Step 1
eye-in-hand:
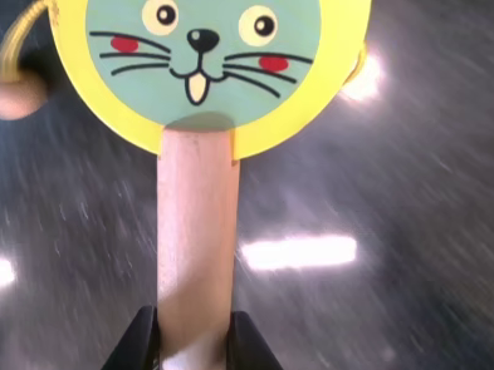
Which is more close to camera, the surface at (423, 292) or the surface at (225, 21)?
It's the surface at (225, 21).
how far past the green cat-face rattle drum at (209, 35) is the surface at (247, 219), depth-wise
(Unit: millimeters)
Around 58mm, I think.
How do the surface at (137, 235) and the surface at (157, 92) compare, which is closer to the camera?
Closer: the surface at (157, 92)
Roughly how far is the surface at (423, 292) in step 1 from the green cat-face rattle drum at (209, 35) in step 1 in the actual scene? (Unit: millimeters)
It's about 117mm.
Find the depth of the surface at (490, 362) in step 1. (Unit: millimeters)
About 167mm.
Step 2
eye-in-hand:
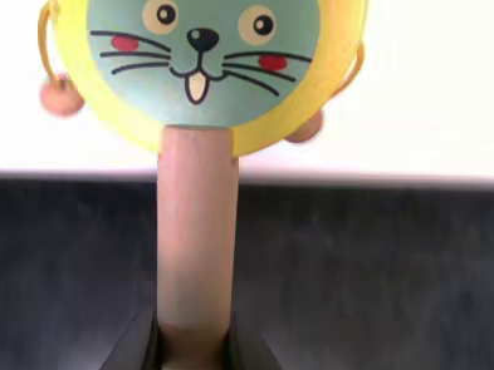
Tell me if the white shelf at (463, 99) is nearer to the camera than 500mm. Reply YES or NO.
YES.
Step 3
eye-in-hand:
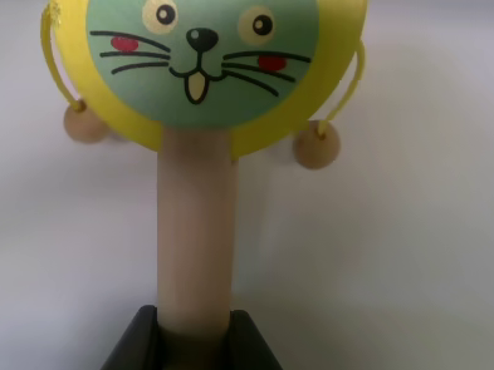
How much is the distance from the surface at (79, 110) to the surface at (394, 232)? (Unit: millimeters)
Around 100mm, point to point.
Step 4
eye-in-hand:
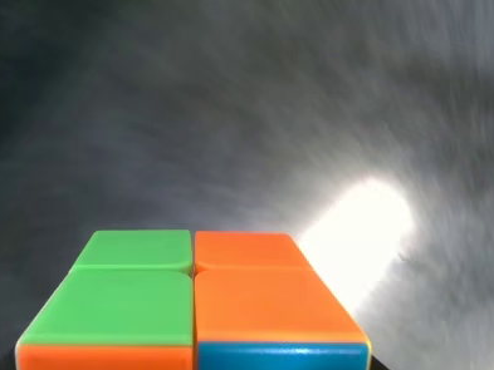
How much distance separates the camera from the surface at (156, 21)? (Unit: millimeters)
Looks like 253mm.
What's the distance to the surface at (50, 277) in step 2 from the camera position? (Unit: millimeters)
It's 258mm away.
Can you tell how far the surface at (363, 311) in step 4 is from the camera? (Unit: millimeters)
I'd say 272mm.
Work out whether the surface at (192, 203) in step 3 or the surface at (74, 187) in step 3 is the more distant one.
The surface at (74, 187) in step 3 is further.
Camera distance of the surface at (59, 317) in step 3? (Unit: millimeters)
Roughly 103mm.
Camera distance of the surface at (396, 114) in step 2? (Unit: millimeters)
Its depth is about 216mm.
